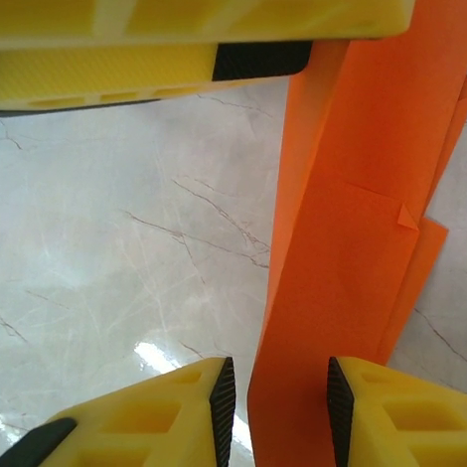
Q1. does the paper located at x=359, y=239 fall within 1.7 cm of gripper tips
A1. no

